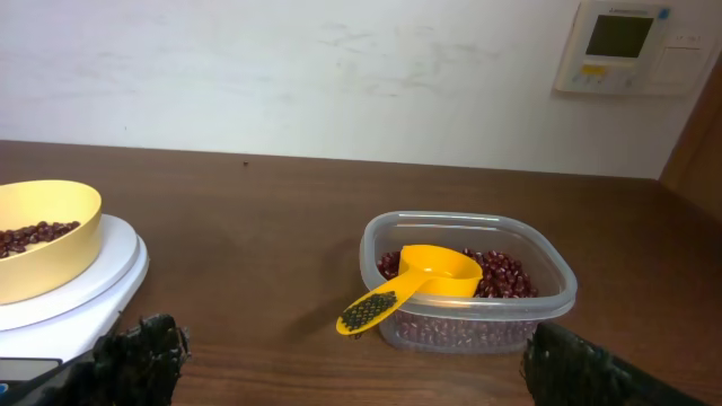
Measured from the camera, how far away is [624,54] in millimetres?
538

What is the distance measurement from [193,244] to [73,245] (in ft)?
0.42

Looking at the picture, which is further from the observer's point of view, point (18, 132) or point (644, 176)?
point (644, 176)

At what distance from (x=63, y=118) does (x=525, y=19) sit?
2.396ft

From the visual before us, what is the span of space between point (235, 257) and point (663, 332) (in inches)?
16.32

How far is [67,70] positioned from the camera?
1.804 feet

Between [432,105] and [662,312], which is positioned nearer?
[662,312]

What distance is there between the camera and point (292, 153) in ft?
2.03

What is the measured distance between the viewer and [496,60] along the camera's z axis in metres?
0.55

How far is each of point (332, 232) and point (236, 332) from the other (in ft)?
0.54

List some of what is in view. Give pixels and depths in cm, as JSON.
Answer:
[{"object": "scoop", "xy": [417, 283], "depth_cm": 25.1}, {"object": "scale", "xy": [68, 298], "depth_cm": 27.2}, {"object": "container", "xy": [468, 332], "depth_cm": 27.3}]

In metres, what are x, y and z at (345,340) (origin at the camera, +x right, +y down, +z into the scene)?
(-0.010, 0.113, 0.299)

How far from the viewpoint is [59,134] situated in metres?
0.60

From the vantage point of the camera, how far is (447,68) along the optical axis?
0.56 meters

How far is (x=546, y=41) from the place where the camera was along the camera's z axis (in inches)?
21.10

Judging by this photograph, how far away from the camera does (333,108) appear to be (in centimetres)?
58.3

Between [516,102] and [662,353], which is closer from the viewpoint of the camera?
[662,353]

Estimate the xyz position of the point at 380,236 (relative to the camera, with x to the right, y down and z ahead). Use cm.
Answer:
(2.0, 3.0, 32.3)
